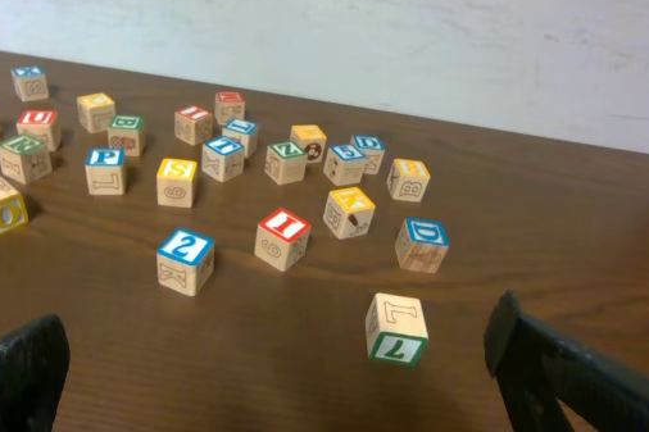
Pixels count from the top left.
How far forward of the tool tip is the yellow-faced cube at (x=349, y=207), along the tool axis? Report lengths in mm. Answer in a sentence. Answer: In the pointing direction, the distance still to close between the jaws and the yellow-faced cube at (x=349, y=207) is 240 mm.
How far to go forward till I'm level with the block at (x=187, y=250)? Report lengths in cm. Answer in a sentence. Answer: The along-axis distance from the fingertips to the block at (x=187, y=250) works out to 16.7 cm.
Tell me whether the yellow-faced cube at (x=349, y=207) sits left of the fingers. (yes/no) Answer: No
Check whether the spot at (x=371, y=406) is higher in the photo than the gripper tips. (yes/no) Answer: No.
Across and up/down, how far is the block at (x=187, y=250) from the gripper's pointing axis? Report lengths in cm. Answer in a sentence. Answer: The sideways and vertical offset from the gripper's axis to the block at (x=187, y=250) is 5.8 cm to the left and 7.6 cm down.
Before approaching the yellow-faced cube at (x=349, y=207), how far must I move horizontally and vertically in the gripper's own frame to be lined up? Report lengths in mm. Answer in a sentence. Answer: The in-plane displacement from the gripper axis to the yellow-faced cube at (x=349, y=207) amounts to 61 mm to the right and 77 mm down.
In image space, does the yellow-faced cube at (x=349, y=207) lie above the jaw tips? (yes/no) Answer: Yes.
